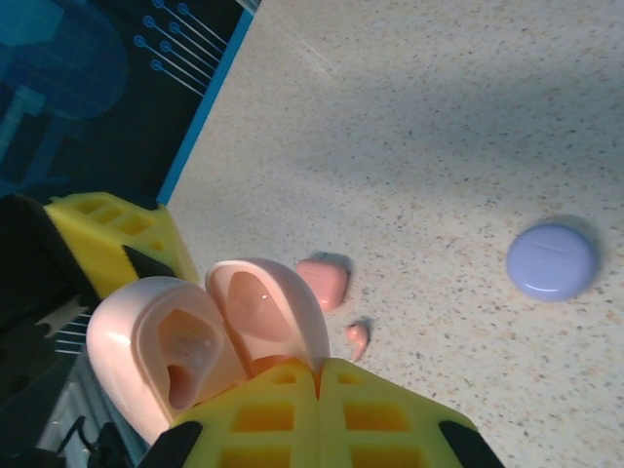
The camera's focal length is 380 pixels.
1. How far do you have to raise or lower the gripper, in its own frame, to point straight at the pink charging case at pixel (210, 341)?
1.6 centimeters up
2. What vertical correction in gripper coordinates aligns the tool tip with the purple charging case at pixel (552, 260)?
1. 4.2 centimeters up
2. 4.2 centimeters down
2
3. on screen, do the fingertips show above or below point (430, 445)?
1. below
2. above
2
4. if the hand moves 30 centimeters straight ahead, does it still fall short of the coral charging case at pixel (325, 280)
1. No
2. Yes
1
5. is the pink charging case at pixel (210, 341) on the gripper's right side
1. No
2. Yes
1
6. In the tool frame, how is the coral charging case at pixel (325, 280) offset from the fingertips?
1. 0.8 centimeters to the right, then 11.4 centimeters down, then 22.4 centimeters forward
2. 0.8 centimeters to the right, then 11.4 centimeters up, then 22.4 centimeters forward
1
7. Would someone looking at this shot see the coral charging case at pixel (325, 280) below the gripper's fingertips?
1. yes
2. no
2
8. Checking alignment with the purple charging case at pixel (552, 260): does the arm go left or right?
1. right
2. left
1
